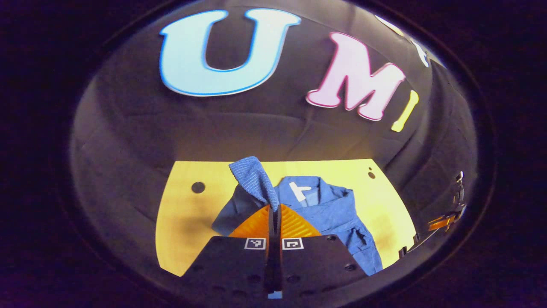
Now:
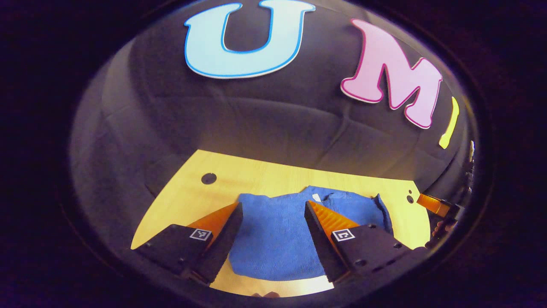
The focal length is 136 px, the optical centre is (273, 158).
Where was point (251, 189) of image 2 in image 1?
hidden
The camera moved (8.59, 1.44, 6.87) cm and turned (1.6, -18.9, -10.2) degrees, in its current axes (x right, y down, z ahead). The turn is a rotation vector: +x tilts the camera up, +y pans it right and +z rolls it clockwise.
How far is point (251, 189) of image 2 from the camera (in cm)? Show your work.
Match in image 1: hidden, so can't triangulate
Depth by eye ≈ 41.9 cm
